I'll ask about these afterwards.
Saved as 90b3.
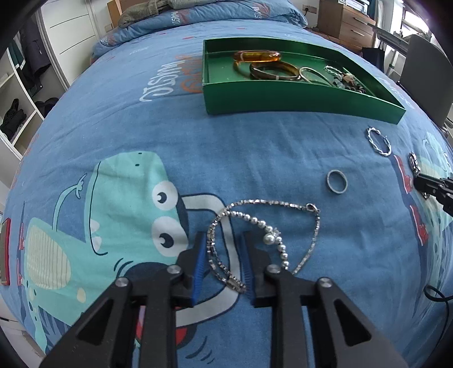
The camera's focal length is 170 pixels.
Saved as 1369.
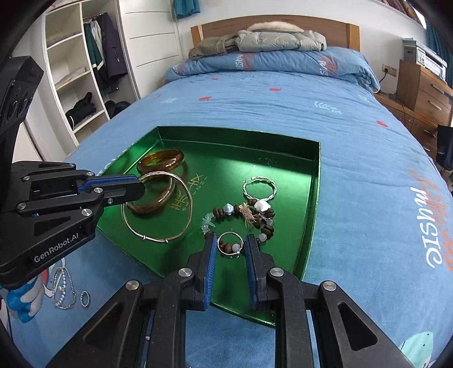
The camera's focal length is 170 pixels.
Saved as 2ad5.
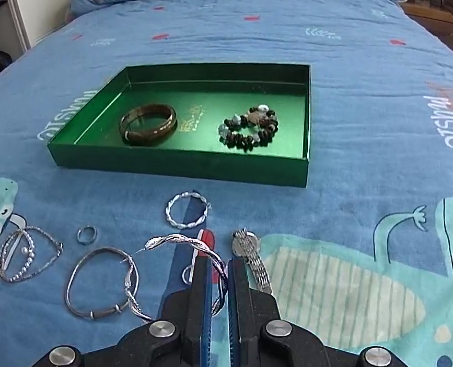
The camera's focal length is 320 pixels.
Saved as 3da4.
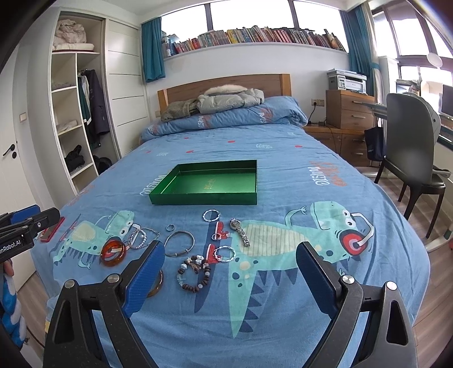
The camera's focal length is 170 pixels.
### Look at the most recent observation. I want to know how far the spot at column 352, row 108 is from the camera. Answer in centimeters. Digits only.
133.4

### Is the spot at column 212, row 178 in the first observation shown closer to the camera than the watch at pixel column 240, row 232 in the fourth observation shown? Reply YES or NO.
YES.

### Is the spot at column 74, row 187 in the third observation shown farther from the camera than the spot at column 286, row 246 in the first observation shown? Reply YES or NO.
YES.

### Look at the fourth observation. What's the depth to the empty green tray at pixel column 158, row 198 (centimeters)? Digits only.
45.8

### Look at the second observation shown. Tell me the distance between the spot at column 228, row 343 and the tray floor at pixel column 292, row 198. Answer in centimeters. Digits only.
16.2

